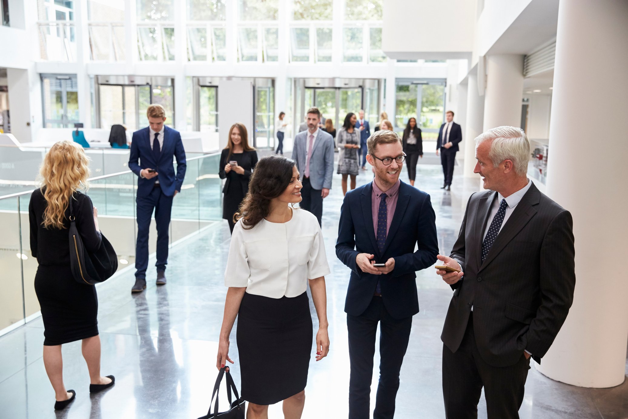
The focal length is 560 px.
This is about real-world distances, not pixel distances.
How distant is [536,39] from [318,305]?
817 centimetres

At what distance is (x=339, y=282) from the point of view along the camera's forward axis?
249 inches

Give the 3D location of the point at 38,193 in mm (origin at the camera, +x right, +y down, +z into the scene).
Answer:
(-1674, -97, 3418)

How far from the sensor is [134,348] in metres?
4.44

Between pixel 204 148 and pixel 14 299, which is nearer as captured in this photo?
pixel 14 299

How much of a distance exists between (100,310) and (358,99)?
71.8 ft

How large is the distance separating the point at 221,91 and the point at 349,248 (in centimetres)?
1109

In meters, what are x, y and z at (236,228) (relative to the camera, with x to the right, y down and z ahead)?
(-0.35, 0.09, 2.56)

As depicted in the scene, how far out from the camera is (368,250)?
2.92 meters

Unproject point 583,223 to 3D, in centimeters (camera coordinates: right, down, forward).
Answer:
(179, 9, 374)

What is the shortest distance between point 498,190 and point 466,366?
804mm

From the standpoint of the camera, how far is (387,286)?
9.43 ft

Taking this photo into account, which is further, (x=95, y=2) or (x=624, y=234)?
(x=95, y=2)

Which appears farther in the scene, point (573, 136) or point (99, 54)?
point (99, 54)

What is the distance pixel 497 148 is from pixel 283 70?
24.4 meters

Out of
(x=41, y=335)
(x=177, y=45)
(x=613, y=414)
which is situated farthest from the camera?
(x=177, y=45)

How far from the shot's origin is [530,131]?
25906mm

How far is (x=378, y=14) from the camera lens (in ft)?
85.1

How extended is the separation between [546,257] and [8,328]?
439 centimetres

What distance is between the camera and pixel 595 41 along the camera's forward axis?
144 inches

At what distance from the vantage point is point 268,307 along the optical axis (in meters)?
2.53

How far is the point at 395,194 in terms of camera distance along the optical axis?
2.90 m

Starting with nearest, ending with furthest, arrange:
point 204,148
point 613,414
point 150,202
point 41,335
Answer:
1. point 613,414
2. point 41,335
3. point 150,202
4. point 204,148
